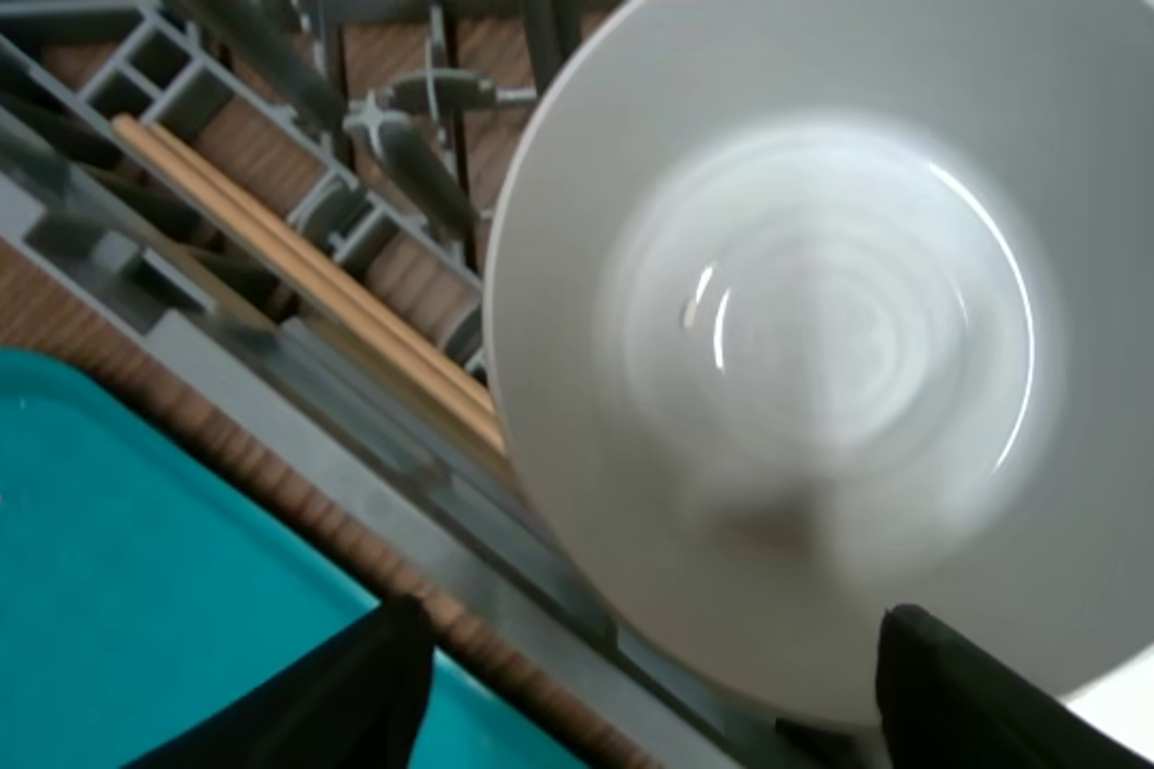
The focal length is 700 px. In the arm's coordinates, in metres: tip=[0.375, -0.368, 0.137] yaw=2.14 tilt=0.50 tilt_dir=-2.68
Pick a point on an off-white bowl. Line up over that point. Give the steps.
Off-white bowl: at (900, 280)
Spot straight below the gripper: (647, 609)
Error right in the image ≈ 0.052 m
Error up in the image ≈ 0.058 m
Image right, in the arm's axes = (cos(yaw), sin(yaw)) = (cos(2.14), sin(2.14)) = (-0.539, 0.842)
Image up, in the arm's axes = (-sin(yaw), cos(yaw)) = (-0.842, -0.539)
Move = error right × image right + error up × image up = 0.052 × (-0.539, 0.842) + 0.058 × (-0.842, -0.539) = (-0.077, 0.013) m
Target = tip + move = (0.375, -0.368) + (-0.077, 0.013) = (0.298, -0.355) m
Length of the move = √((-0.077)² + 0.013²) = 0.078 m
Lined up to begin with (within 0.02 m)? 0.078 ≥ 0.02, so no
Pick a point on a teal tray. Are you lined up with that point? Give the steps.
Teal tray: at (154, 597)
Spot straight below the gripper: (647, 609)
Error right in the image ≈ -0.155 m
Error up in the image ≈ -0.030 m
Image right, in the arm's axes = (cos(yaw), sin(yaw)) = (cos(2.14), sin(2.14)) = (-0.539, 0.842)
Image up, in the arm's axes = (-sin(yaw), cos(yaw)) = (-0.842, -0.539)
Move = error right × image right + error up × image up = -0.155 × (-0.539, 0.842) + (-0.030) × (-0.842, -0.539) = (0.109, -0.114) m
Target = tip + move = (0.375, -0.368) + (0.109, -0.114) = (0.484, -0.482) m
Length of the move = √(0.109² + (-0.114)²) = 0.158 m
Lined up (within 0.02 m)? 0.158 ≥ 0.02, so no
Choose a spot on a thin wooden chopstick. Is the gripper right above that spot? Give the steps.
Thin wooden chopstick: at (330, 289)
Spot straight below the gripper: (647, 609)
Error right in the image ≈ -0.089 m
Error up in the image ≈ 0.065 m
Image right, in the arm's axes = (cos(yaw), sin(yaw)) = (cos(2.14), sin(2.14)) = (-0.539, 0.842)
Image up, in the arm's axes = (-sin(yaw), cos(yaw)) = (-0.842, -0.539)
Move = error right × image right + error up × image up = -0.089 × (-0.539, 0.842) + 0.065 × (-0.842, -0.539) = (-0.007, -0.110) m
Target = tip + move = (0.375, -0.368) + (-0.007, -0.110) = (0.368, -0.478) m
Length of the move = √((-0.007)² + (-0.110)²) = 0.110 m
Lined up (within 0.02 m)? 0.110 ≥ 0.02, so no
